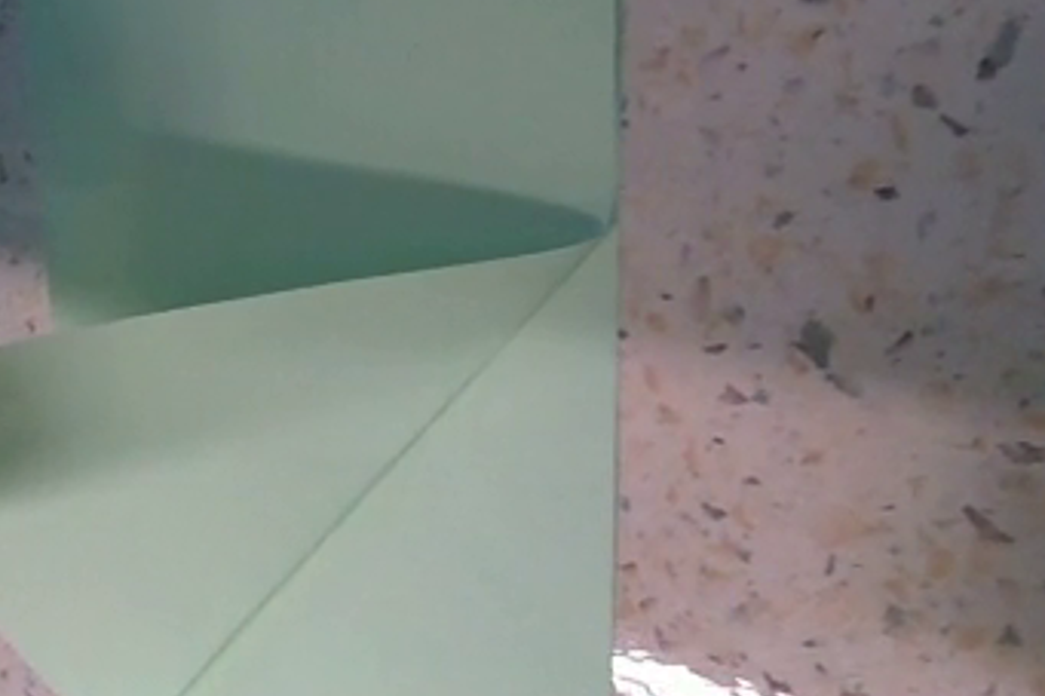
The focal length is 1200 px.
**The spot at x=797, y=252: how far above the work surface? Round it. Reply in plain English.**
It's 0.00 m up.

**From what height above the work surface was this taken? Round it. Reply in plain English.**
It's 0.10 m up.

